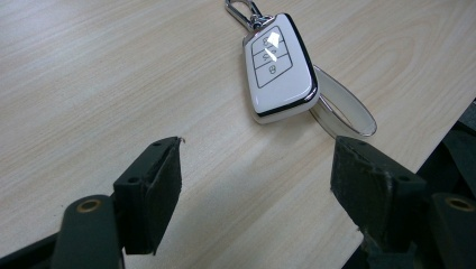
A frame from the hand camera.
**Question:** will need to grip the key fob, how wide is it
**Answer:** approximately 0.037 metres

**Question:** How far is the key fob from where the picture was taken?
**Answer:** approximately 0.139 metres

